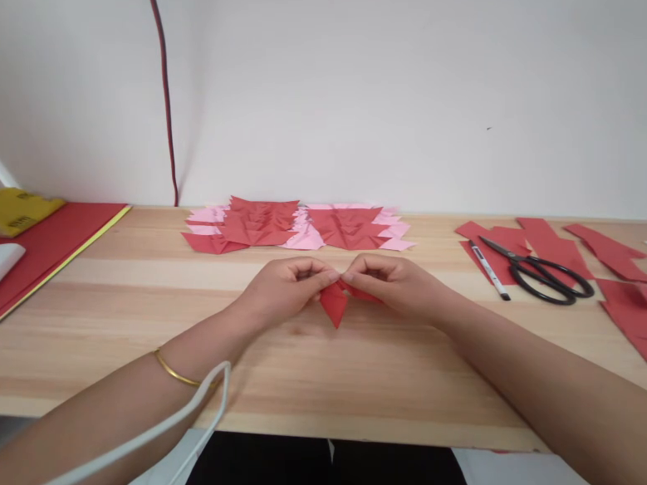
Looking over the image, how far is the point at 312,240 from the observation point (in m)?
0.42

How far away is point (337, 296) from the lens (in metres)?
0.29

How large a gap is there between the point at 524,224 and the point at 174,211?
635mm

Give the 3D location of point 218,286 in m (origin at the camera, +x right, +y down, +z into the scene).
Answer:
(-0.139, 0.077, 0.341)

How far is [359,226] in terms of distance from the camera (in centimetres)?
42.8

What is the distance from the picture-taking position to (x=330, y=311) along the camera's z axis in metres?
0.29

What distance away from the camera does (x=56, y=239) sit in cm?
40.2

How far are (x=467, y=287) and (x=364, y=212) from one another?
0.21m

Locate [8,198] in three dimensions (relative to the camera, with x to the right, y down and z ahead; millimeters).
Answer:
(-557, -101, 412)

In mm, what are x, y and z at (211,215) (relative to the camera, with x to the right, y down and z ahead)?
(-200, -63, 451)

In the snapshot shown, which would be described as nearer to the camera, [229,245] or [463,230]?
[229,245]

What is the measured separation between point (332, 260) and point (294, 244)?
67mm

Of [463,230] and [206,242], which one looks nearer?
[206,242]

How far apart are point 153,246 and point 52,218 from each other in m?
0.24

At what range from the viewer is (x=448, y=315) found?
0.26 metres

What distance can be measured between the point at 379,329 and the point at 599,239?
428 millimetres

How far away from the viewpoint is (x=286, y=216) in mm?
444

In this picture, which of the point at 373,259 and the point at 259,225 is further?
the point at 259,225

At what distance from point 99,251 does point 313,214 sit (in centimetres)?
35.1

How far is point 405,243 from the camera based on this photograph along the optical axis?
43.0 cm

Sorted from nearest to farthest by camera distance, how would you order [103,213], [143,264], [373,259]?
[373,259], [143,264], [103,213]

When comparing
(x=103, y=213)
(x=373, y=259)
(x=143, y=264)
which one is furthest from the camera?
(x=103, y=213)

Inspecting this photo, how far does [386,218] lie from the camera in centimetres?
48.2
